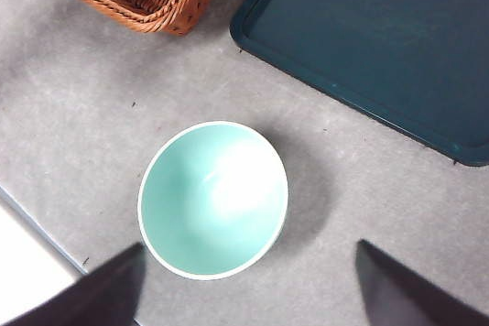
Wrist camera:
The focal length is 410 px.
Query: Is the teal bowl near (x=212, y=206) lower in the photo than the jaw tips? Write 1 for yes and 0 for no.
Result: 0.
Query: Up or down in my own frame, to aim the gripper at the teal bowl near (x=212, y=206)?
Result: Down.
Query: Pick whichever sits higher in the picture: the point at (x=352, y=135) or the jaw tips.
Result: The point at (x=352, y=135).
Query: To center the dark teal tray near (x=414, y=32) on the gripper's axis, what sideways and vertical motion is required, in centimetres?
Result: 14.1 cm to the right, then 4.2 cm up.
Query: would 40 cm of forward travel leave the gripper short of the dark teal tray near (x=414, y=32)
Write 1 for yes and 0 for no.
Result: 0
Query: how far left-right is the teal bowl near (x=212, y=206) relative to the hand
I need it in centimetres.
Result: 3.3 cm to the left.
